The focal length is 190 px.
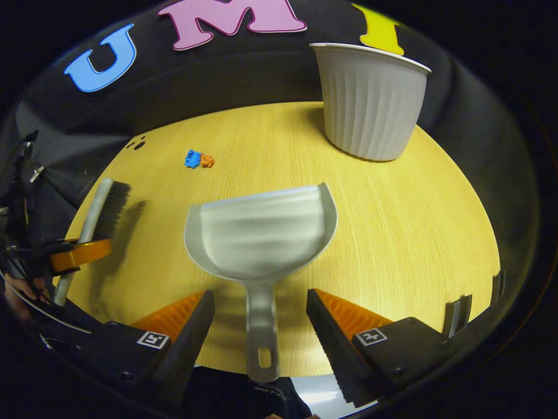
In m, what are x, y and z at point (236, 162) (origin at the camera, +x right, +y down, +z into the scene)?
(-0.082, -0.107, 0.352)

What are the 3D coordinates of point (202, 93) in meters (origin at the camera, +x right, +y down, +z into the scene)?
(-0.234, -0.433, 0.460)

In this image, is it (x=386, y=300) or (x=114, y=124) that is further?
(x=114, y=124)

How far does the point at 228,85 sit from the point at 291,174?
16.93 inches

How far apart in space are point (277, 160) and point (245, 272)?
234mm

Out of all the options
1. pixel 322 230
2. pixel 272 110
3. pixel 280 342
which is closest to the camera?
pixel 280 342

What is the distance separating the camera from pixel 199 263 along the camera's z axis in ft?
0.627

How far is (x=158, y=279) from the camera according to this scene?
0.215m

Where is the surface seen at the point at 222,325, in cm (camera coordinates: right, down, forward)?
(-6.3, 15.6, 17.3)

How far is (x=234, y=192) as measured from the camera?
30.1cm

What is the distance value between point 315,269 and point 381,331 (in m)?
0.145

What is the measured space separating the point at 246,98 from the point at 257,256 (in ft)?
1.841

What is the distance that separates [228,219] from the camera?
0.262 meters

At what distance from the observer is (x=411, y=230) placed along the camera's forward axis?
221 mm

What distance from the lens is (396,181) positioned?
0.278 m

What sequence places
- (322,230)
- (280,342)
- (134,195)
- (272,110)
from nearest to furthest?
(280,342) < (322,230) < (134,195) < (272,110)

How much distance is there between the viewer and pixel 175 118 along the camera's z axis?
541mm

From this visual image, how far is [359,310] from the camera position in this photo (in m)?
0.102

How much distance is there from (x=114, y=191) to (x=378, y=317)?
35.3 centimetres

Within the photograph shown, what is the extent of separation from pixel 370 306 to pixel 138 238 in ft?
1.253

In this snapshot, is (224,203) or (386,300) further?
(224,203)

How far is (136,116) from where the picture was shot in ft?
1.551
